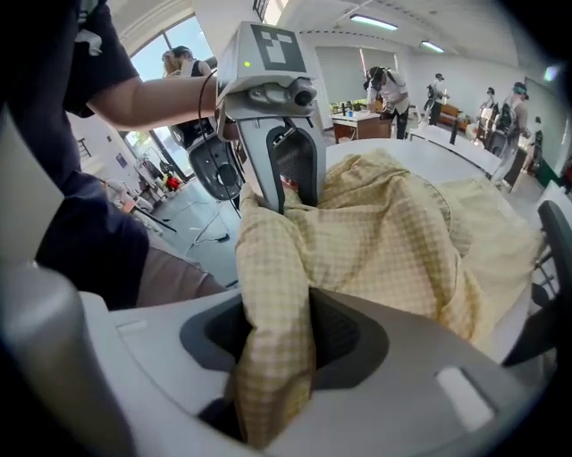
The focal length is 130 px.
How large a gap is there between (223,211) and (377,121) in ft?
7.553

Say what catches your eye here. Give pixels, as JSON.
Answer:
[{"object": "cloth", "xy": [392, 231]}]

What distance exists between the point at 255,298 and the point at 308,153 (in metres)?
0.159

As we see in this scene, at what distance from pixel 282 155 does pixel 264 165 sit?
60 mm

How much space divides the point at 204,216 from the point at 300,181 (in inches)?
77.21

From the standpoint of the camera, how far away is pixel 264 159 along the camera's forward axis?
121 millimetres

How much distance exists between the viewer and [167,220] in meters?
2.198

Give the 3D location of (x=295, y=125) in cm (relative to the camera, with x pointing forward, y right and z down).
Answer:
(13.3, 1.0, -11.0)

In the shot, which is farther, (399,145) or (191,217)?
(191,217)

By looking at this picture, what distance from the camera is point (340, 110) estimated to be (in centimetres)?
313.4

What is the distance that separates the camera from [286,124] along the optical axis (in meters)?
0.134

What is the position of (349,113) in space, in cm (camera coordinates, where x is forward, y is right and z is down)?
(134.9, 81.0, -139.3)

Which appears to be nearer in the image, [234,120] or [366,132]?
[234,120]

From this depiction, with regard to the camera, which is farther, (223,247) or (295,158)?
(223,247)

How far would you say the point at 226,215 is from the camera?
61.52 inches

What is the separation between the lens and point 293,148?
0.157 m

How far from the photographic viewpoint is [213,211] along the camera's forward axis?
1.739 metres

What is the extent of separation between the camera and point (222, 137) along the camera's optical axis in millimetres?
133
